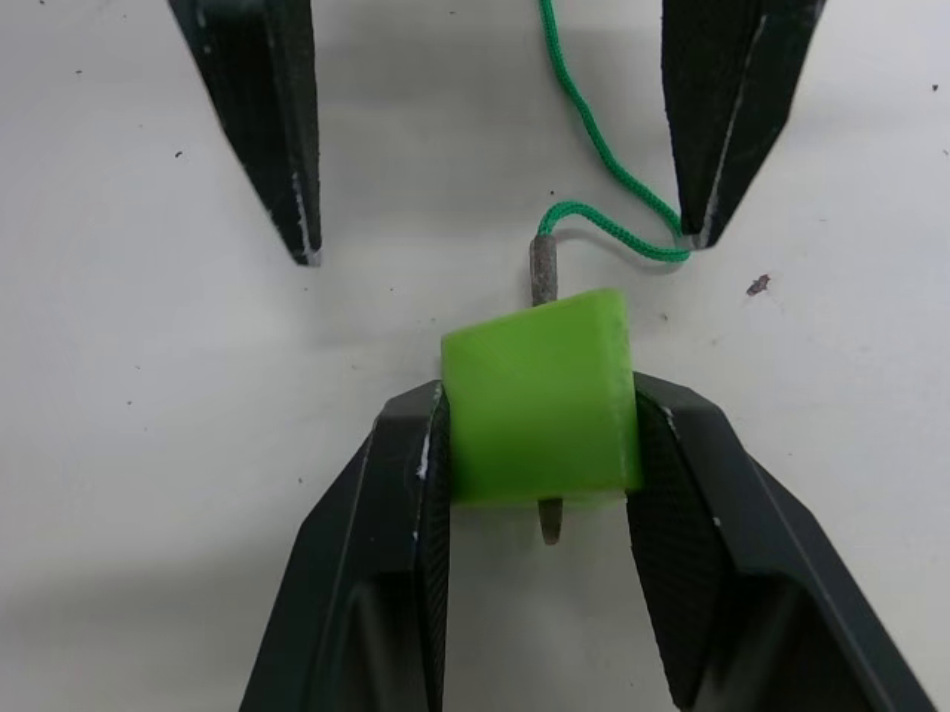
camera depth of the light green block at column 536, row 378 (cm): 8.3
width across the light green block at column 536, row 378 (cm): 2.7
